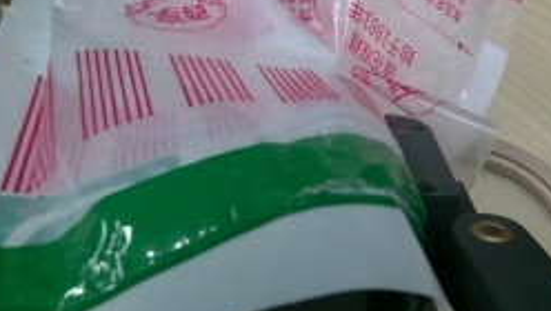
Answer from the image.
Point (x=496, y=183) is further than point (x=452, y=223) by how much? 73 mm
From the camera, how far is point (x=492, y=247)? 67 mm
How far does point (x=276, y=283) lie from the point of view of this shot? 62 mm
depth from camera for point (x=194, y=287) 61 mm
